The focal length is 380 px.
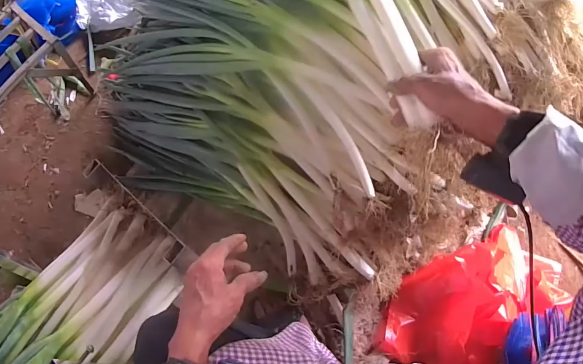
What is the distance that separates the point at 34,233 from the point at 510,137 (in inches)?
52.56

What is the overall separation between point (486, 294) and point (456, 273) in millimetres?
85

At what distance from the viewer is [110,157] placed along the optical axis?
1158 mm

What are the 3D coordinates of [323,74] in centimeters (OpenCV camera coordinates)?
(5.9, -20.3, 69.9)

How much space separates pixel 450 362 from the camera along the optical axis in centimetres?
77.5

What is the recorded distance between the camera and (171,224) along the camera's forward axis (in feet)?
3.306

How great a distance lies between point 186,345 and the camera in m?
0.366

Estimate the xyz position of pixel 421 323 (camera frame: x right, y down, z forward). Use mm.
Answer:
(301, 346, 826)

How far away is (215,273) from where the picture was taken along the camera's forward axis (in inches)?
16.37

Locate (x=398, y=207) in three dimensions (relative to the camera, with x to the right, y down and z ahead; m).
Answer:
(0.194, 0.048, 0.673)

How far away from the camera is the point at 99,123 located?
1239mm

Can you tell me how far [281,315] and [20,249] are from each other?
35.50 inches

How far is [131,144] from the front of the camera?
44.10 inches

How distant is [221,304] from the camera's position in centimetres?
40.1

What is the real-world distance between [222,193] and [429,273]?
556mm

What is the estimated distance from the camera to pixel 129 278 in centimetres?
66.4

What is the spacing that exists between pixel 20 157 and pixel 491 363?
5.696 ft

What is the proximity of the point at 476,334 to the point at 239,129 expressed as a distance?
71.9cm
